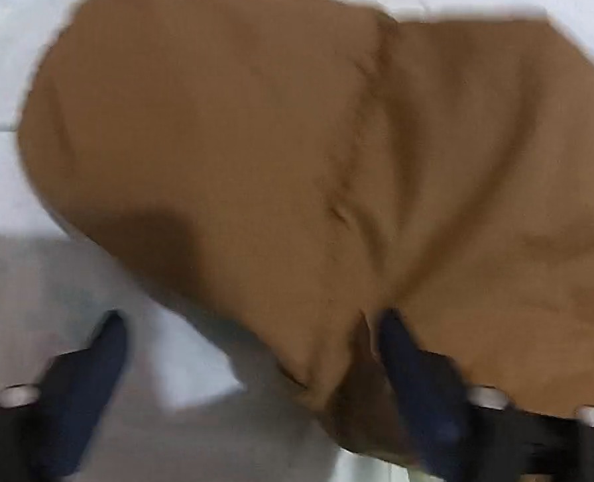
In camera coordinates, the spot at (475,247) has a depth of 6.6 in.
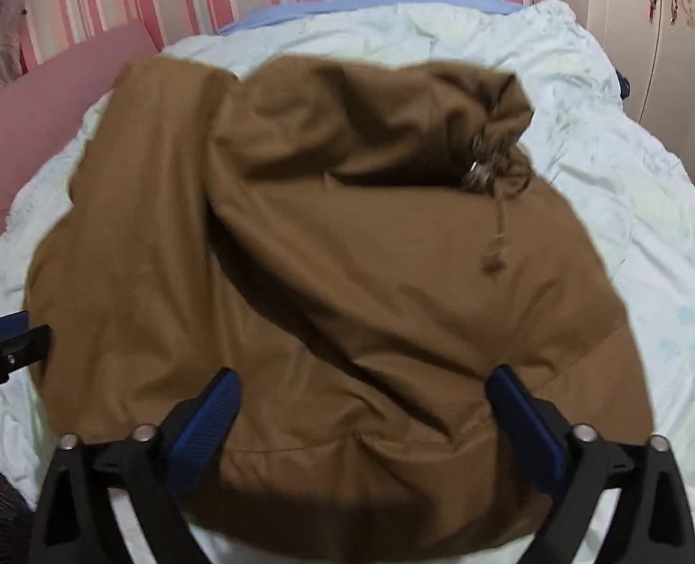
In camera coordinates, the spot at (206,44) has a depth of 32.1 in.
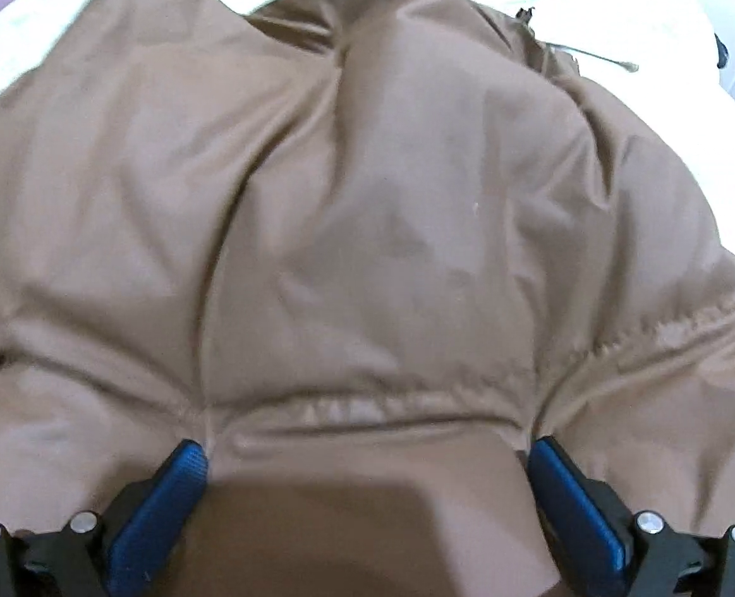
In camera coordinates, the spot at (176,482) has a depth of 3.3 in.
